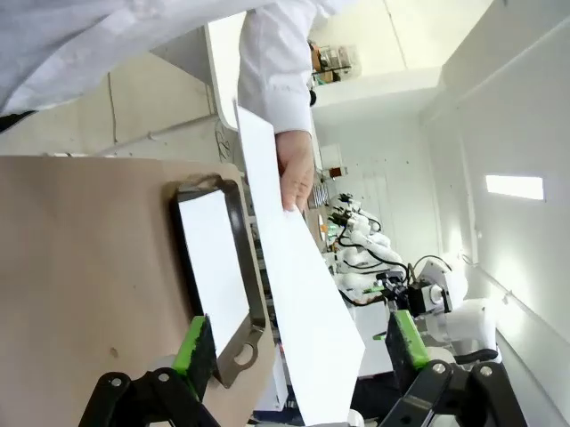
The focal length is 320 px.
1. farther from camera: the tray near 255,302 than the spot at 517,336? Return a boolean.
false
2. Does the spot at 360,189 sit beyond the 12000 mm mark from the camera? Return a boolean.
false
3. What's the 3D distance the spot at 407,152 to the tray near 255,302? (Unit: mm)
4685 mm
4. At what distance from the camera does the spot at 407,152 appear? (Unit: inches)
189.5 in
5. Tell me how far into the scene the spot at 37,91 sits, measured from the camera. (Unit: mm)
311 mm
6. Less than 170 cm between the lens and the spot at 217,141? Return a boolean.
false
